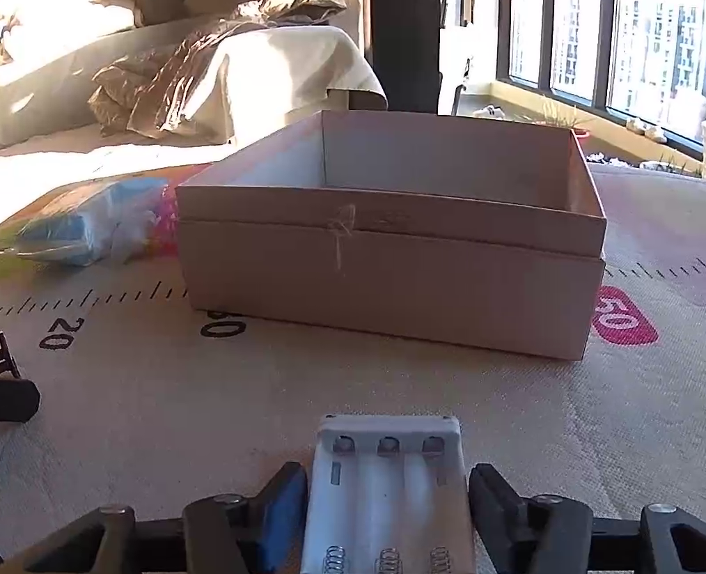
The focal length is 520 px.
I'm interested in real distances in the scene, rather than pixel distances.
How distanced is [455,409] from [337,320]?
75 millimetres

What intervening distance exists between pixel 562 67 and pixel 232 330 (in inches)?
142.93

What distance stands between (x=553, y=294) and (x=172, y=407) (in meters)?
0.164

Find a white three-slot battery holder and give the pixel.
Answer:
(390,509)

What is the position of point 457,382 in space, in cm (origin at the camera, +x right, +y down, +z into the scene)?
(4.3, 3.9, 21.0)

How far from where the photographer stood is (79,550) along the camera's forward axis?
0.229ft

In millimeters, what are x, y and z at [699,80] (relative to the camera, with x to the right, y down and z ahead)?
(1771, -1158, 2138)

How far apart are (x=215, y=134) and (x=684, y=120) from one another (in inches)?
99.03

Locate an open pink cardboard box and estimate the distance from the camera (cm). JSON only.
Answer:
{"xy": [393, 293], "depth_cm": 22.8}

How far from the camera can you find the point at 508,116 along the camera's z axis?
10.887 feet

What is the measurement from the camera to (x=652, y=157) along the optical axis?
2.243 meters

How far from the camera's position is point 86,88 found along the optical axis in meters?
1.351

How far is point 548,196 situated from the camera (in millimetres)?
360

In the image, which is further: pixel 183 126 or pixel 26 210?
pixel 183 126

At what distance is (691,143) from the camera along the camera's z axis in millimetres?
2097

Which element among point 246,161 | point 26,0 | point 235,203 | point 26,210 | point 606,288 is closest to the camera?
point 235,203

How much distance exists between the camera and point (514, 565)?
82 mm

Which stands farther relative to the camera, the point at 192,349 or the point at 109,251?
the point at 109,251

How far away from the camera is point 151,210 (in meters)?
0.340
